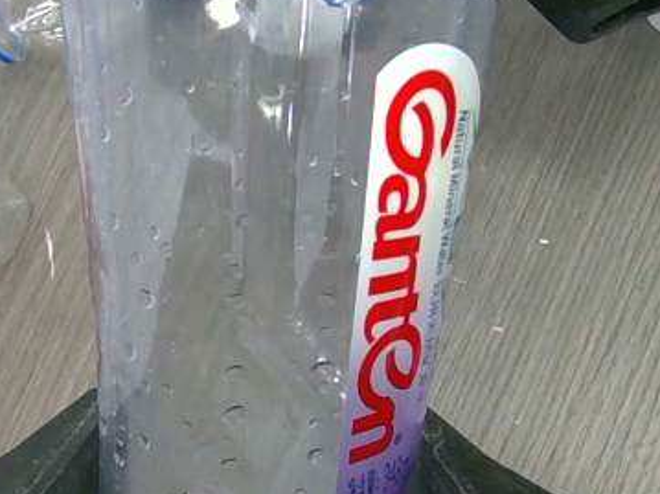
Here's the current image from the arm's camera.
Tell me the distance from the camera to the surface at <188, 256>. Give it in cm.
From the viewpoint of this photo, the surface at <188, 256> is 9.0 cm away.
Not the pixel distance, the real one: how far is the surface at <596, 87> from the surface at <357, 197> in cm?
The Euclidean distance from the surface at <596, 87> to the surface at <357, 197> measures 23.4 cm.
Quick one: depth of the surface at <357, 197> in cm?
The z-distance from the camera to the surface at <357, 197> is 8.8 cm.
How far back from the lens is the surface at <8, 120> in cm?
Along the camera's viewing axis, the surface at <8, 120> is 39.2 cm out.
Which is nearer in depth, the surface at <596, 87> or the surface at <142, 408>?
Of the surface at <596, 87> and the surface at <142, 408>, nearest the camera position is the surface at <142, 408>.
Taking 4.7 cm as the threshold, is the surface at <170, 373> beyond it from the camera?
Yes.
